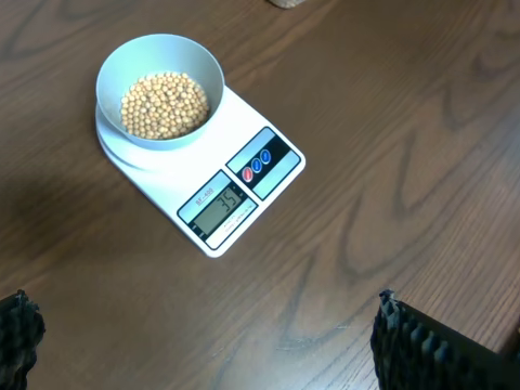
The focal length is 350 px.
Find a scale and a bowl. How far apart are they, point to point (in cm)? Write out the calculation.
Scale: at (212, 182), depth ≈ 36.6 cm
Bowl: at (157, 53), depth ≈ 36.0 cm
Offset across the image ≈ 14.4 cm
Depth offset = 36.6 - 36.0 = 0.6 cm
Straight-line distance = sqrt(offset across the image^2 + depth offset^2) = sqrt(14.4^2 + 0.6^2) = 14.4 cm
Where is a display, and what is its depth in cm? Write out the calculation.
Position in the image: (226, 200)
Edge pixels: (200, 228), (236, 193)
Size in the image = sqrt((236 - 200)^2 + (228 - 193)^2) = 50 px
Real size ≈ 5.2 cm
Distance from the camera = focal length * real size / size in the image = 350 * 5.2 / 50 = 36.4 cm
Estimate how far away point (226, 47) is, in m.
0.450
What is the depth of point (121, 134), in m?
0.354
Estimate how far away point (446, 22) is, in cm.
48.0
